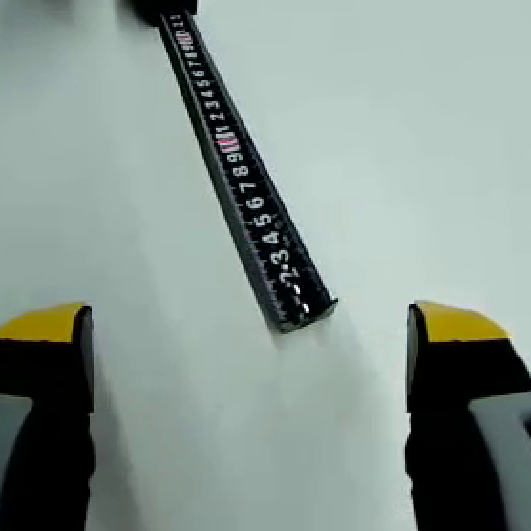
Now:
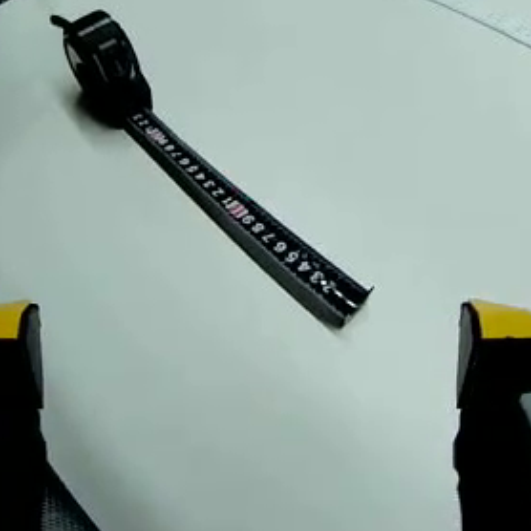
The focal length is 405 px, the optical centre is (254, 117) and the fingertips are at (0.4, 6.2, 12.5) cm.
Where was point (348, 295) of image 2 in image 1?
[307, 296]
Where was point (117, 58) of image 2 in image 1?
out of view
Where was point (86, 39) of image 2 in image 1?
out of view
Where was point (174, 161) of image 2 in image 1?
[187, 70]
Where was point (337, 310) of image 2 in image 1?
[282, 312]
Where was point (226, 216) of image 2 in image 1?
[211, 147]
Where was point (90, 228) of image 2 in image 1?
[78, 119]
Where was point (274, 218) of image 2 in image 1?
[263, 166]
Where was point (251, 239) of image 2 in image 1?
[224, 183]
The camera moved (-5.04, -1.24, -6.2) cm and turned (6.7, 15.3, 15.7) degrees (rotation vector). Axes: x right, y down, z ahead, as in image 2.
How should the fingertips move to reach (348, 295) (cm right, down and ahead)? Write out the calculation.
Same point in image 1: (307, 296)
Lens distortion: large, but it has little effect on this depth
Corrected for the turn = (307, 296) rotated by (-6.7, -15.3, -15.7) degrees = (255, 345)
Disparity in x = 255 - 348 = -93 px
Pixels from centre = 255 - 254 = 1 px
Depth = (focal length * move right - pixels from centre * move ahead) / disparity = (405 * (-5.04) - 1 * (-6.2)) / (-93) = (-2041.2 - (-6.2)) / (-93) = -2035 / (-93) = 21.9 cm
Right of the camera: about 5.6 cm
Down from the camera: about 10.5 cm
Offset = (right, down, depth) - fingertips = (5.6, 10.5, 21.9) - (0.4, 6.2, 12.5) = (5.2, 4.3, 9.4) cm
Would the fingertips close on that exact spot? no
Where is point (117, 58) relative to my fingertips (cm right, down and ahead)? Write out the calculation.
Same point in image 1: out of view, so can't triangulate
Depth: about 31.2 cm
Right of the camera: about -11.1 cm
Down from the camera: about -4.8 cm
Offset = (right, down, depth) - fingertips = (-11.1, -4.8, 31.2) - (0.4, 6.2, 12.5) = (-11.5, -11.0, 18.7) cm
Would the fingertips close on that exact spot? no
